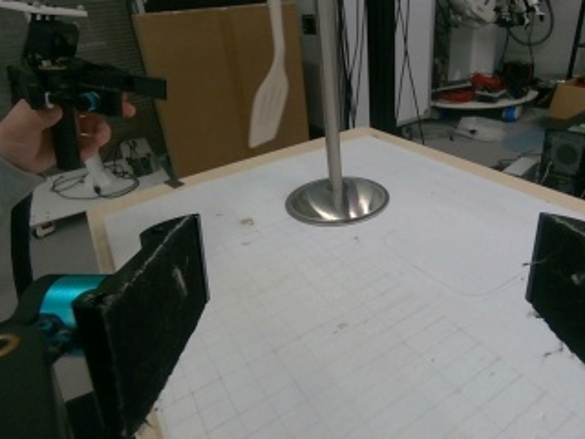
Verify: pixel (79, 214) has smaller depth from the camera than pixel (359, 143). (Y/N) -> N
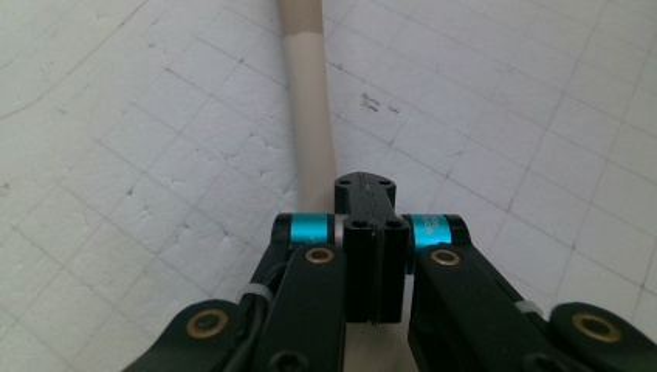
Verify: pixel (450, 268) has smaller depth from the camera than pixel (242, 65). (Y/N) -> Y
